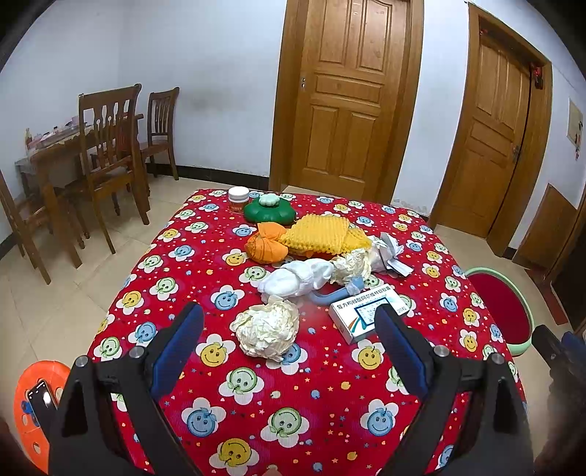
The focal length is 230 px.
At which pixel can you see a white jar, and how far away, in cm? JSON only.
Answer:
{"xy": [238, 199], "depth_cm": 41.0}

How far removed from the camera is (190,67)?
4.383ft

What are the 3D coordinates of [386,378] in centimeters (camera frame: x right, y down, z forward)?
(9.7, 13.8, 18.2)

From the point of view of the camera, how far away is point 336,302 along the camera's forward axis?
9.50 inches

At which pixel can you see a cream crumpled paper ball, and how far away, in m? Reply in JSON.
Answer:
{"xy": [265, 329], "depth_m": 0.181}

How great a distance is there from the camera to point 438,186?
1.389 metres

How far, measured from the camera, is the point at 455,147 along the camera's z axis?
118.3 centimetres

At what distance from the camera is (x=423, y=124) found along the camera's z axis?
118.6cm

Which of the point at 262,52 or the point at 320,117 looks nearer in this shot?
the point at 262,52

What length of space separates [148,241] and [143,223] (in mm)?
228

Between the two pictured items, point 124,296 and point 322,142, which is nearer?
point 124,296

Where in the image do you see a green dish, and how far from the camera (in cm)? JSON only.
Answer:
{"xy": [269, 212], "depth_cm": 39.2}

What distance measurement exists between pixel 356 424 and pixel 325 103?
1.853m

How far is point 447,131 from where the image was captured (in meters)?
1.147

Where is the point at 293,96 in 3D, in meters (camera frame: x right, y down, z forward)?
(0.026, -1.126, 1.483)

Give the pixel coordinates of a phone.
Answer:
[34,399]

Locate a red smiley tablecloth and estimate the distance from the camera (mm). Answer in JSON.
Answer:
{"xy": [256, 402], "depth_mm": 161}

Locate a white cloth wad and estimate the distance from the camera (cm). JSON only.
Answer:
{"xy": [296, 280], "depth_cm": 24.4}

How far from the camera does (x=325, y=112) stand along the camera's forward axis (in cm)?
154.3

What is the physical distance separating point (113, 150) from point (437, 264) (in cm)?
151.2

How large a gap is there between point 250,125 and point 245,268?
1591mm

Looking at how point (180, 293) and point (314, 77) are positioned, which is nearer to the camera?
point (180, 293)

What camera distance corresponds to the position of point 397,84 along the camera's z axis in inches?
48.48
